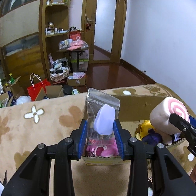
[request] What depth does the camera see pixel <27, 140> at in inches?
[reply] 8.5
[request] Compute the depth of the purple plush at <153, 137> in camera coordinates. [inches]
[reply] 6.5
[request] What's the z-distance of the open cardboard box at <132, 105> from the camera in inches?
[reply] 9.7
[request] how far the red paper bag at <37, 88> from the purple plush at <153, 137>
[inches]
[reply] 33.3
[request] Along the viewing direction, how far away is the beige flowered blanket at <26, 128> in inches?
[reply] 9.8
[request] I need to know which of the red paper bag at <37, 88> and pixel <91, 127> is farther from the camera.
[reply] red paper bag at <37, 88>
